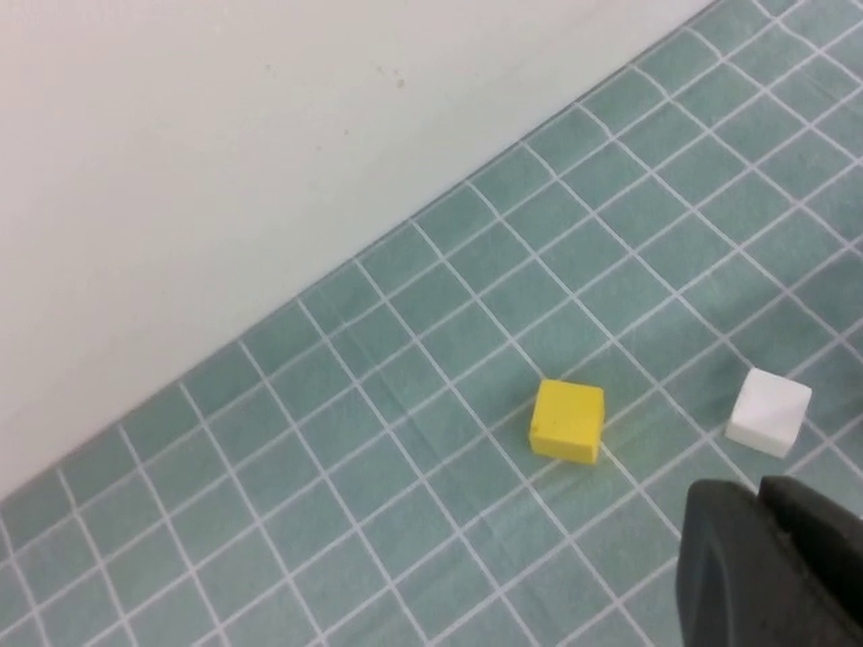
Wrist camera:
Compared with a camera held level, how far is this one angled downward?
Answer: Approx. 59 deg
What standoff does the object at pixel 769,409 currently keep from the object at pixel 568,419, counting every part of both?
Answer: Approx. 6.5 cm
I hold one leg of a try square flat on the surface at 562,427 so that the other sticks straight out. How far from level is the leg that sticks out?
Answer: Approx. 89 deg
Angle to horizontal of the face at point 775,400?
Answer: Approx. 1 deg
